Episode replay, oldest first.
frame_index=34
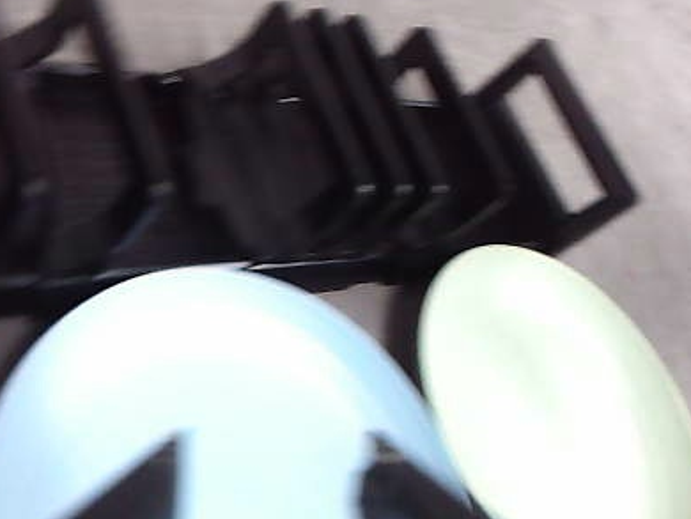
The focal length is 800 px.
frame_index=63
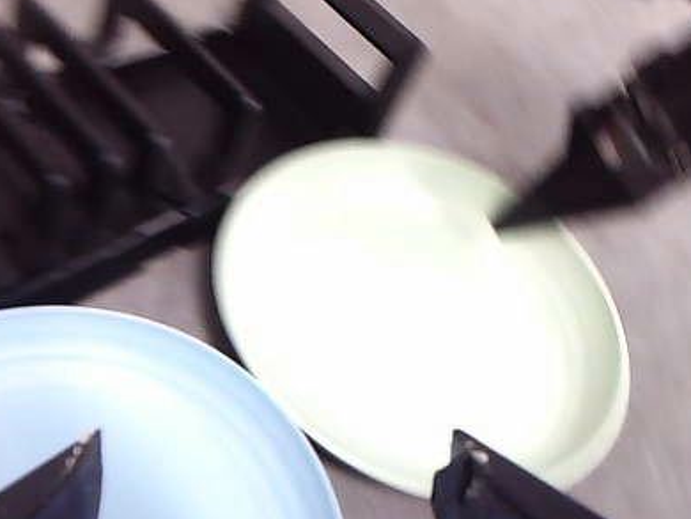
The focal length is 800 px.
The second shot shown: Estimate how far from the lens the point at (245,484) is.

31.3 cm.

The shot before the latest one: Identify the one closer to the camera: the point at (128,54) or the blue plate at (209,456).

The blue plate at (209,456).

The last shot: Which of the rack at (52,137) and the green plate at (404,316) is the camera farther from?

The green plate.

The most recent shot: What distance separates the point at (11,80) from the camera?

31.9 cm.

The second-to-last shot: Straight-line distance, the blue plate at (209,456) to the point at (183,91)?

17.4 cm.

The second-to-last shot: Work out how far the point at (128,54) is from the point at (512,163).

24.2 cm.

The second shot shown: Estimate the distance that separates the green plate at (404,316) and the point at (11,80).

20.8 cm.

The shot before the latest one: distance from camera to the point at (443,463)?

35.6 cm.

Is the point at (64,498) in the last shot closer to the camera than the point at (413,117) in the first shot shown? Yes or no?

Yes.

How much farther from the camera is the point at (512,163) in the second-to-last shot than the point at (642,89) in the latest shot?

12.9 cm.

